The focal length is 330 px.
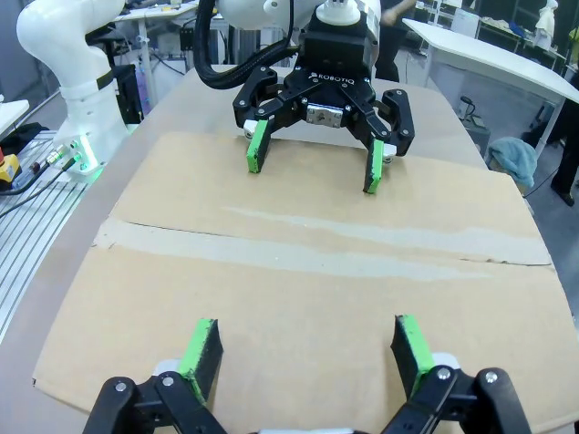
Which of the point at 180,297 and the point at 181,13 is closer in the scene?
the point at 180,297

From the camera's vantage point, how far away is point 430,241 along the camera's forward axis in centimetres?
22.8

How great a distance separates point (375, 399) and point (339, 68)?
274 mm

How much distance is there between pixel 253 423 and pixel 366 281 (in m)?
0.11

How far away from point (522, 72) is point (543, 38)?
14.401 feet

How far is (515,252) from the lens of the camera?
0.22 metres

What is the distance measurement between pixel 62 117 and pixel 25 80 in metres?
0.89

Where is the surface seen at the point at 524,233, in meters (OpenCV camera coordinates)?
(0.198, 0.013, 0.230)

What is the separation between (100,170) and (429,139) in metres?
0.64

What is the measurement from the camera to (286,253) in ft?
0.72

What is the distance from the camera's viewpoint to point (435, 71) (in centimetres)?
135.9

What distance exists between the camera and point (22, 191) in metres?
0.55

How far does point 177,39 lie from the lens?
6.122 feet

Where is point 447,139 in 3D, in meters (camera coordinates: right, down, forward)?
(0.273, -0.137, 0.520)

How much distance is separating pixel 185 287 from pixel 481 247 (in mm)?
213

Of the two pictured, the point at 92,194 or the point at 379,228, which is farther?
the point at 92,194

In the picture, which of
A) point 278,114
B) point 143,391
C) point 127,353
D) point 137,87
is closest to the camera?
point 143,391

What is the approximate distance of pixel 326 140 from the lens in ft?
1.61

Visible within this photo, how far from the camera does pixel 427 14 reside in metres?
3.66

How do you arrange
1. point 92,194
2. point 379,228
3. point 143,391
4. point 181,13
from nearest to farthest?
point 143,391 < point 379,228 < point 92,194 < point 181,13

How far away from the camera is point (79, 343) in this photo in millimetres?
157

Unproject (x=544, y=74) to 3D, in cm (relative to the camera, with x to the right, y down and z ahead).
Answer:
(138.5, -79.0, 129.7)

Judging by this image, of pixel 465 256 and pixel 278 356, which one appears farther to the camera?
pixel 465 256
